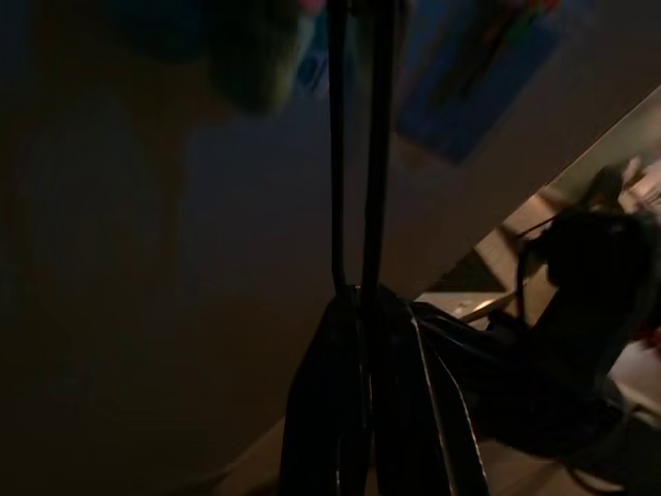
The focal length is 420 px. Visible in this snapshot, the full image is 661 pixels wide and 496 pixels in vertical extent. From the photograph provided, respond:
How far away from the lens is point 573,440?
193 mm

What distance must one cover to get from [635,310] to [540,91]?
0.523 ft

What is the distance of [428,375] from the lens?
0.075 metres

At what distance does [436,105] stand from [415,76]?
2.6cm

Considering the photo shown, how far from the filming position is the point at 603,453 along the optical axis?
8.15 inches

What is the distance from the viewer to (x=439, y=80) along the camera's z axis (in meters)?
0.229

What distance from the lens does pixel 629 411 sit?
0.661ft

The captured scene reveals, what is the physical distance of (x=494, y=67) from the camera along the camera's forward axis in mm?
233

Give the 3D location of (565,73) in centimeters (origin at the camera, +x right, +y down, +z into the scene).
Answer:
(15.0, -11.3, 26.2)

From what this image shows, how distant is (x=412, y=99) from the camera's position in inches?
9.24

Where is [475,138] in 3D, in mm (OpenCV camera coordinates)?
(98, -75, 279)

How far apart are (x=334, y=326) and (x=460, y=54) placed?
0.193m

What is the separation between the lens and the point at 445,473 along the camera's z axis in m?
0.061

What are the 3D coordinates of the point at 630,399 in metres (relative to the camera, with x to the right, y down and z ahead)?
(0.152, 0.076, 0.208)

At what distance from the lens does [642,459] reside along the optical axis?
221mm
